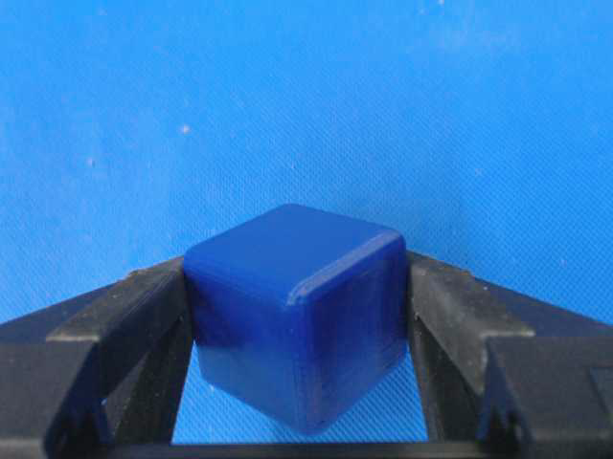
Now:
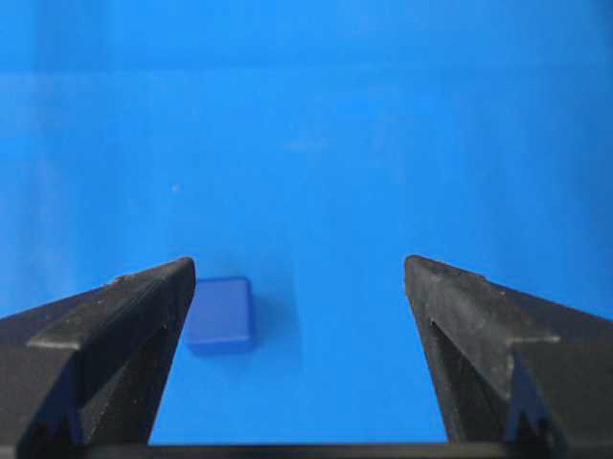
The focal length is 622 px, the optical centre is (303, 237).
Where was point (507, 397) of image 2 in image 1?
on the gripper
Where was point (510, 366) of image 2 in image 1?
on the gripper
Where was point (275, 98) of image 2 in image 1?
out of view
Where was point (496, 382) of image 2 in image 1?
on the gripper
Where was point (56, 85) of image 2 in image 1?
out of view
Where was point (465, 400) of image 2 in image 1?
on the gripper
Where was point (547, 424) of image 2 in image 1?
on the gripper
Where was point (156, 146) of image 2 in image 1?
[163, 57]
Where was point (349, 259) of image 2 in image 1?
hidden
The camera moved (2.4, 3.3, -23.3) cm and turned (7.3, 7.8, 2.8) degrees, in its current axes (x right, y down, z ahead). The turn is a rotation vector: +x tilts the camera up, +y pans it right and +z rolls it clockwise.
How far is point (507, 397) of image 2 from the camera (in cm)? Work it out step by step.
In image 1: it moves with the camera, so can't triangulate
Depth ≈ 9.4 cm
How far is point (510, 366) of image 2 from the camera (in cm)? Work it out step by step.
In image 1: it moves with the camera, so can't triangulate
Depth ≈ 9.2 cm
